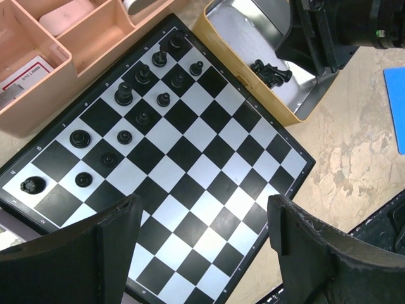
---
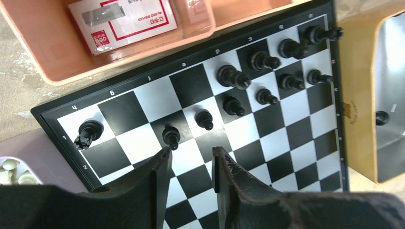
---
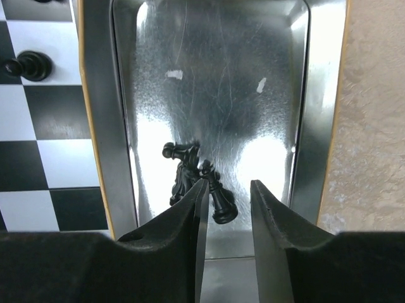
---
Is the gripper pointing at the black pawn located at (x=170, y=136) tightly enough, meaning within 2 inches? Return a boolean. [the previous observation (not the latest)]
true
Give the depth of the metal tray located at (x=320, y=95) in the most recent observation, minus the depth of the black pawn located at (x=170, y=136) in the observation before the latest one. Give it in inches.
-1.2
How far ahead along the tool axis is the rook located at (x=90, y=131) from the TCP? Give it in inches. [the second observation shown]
0.7
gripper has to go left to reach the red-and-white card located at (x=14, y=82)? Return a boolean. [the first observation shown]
true
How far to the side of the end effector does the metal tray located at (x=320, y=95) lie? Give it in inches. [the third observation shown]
right by 2.1
